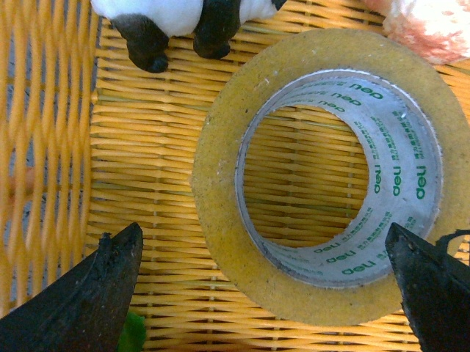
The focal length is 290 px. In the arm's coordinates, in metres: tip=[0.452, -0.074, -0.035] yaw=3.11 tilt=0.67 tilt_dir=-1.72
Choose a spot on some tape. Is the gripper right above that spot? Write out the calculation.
Tape: at (218, 187)
Going straight down, the gripper lands at: (262, 232)
Gap right in the picture ≈ -0.016 m
Gap up in the picture ≈ 0.014 m
Picture right, in the arm's axes = (cos(yaw), sin(yaw)) = (cos(3.11), sin(3.11)) = (-1.000, 0.032)
Picture up, in the arm's axes = (-sin(yaw), cos(yaw)) = (-0.032, -1.000)
Move = gap right × picture right + gap up × picture up = -0.016 × (-1.000, 0.032) + 0.014 × (-0.032, -1.000) = (0.016, -0.015) m
Target = tip + move = (0.452, -0.074) + (0.016, -0.015) = (0.468, -0.089) m
Distance to move = √(0.016² + (-0.015)²) = 0.022 m
Lined up (within 0.02 m)? 0.022 ≥ 0.02, so no
